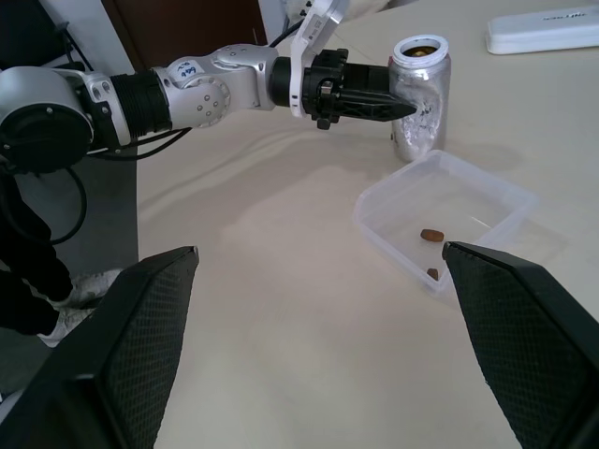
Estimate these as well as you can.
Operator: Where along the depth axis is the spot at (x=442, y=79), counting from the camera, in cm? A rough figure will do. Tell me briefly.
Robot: Maybe 34 centimeters.
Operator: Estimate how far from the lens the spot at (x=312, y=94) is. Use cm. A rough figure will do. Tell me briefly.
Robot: 35 centimeters from the camera.
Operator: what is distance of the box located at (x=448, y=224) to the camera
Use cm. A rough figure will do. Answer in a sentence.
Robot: It's 33 centimeters away.
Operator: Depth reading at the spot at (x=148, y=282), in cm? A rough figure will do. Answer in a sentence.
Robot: Its depth is about 7 centimeters.
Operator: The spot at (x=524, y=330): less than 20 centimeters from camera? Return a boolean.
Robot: True
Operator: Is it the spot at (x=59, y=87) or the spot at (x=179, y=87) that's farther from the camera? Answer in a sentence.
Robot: It would be the spot at (x=179, y=87).
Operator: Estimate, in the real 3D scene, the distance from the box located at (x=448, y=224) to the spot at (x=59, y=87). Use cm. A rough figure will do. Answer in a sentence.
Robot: It comes to 35 centimeters.
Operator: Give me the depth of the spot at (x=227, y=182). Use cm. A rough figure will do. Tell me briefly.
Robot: Around 45 centimeters.
